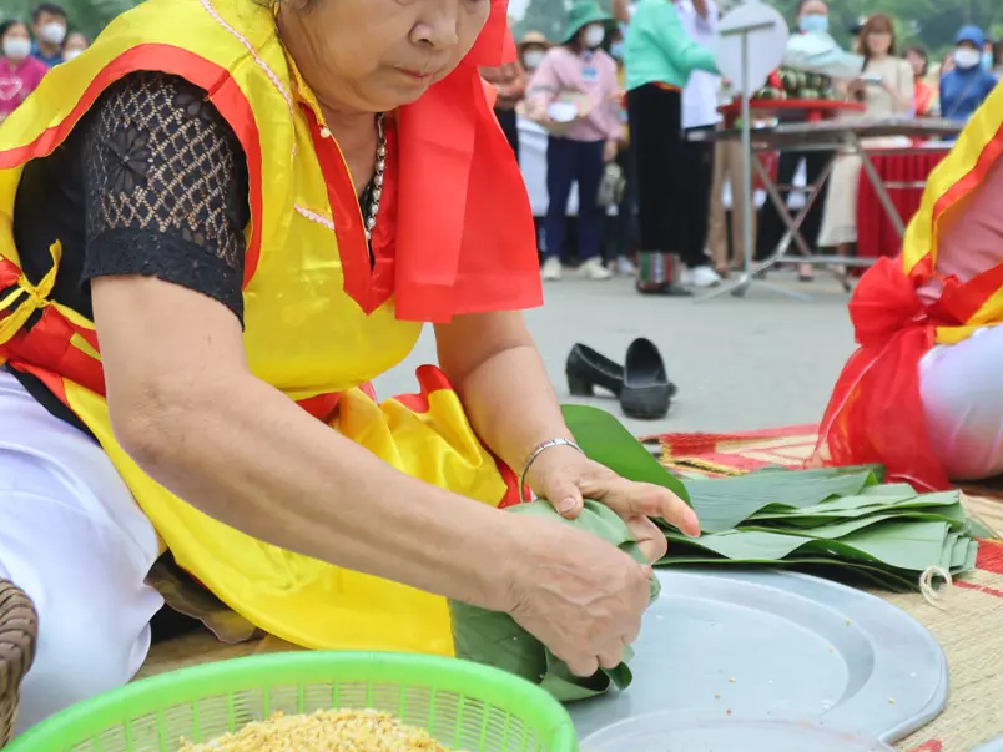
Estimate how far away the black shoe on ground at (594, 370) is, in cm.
357.4
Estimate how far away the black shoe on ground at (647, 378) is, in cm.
328.9
